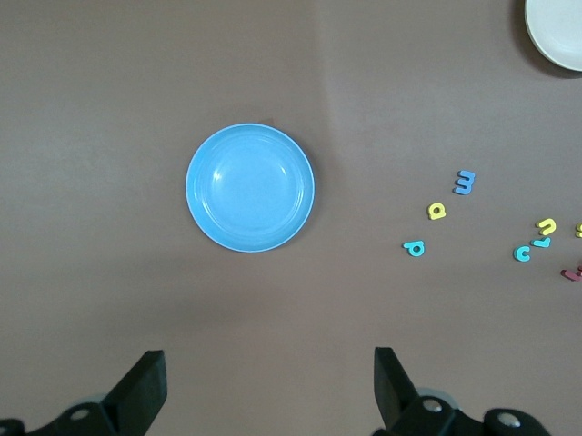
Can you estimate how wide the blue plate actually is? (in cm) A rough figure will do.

20 cm

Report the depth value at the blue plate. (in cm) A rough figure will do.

56 cm

